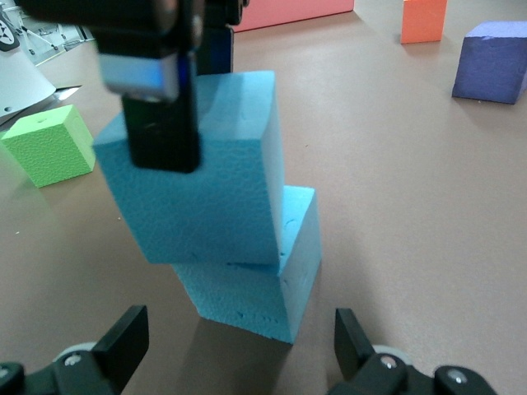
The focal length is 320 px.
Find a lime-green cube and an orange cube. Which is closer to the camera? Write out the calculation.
Lime-green cube: pixel (45, 144), depth ≈ 31.9 cm
Orange cube: pixel (423, 18), depth ≈ 48.6 cm
Comparison: 31.9 < 48.6
Closer: lime-green cube
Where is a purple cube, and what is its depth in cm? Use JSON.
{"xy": [489, 61], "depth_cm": 30.7}
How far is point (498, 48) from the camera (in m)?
0.297
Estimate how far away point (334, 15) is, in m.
0.765
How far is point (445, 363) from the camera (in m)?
0.149
